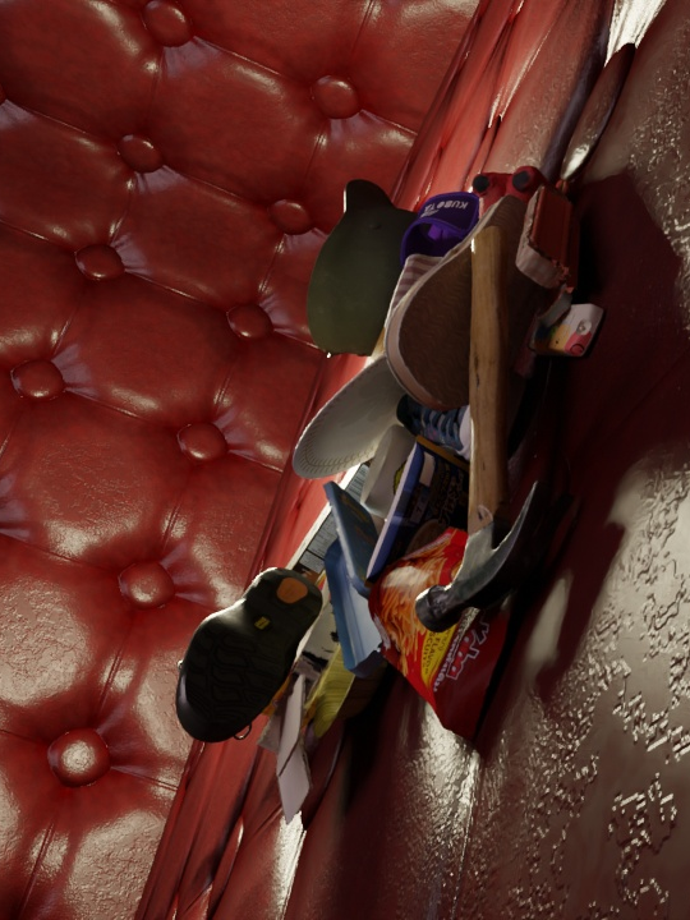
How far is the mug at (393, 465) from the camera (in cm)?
117.6
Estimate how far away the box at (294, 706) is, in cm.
109.7
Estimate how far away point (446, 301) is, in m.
0.947
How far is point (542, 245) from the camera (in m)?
0.921
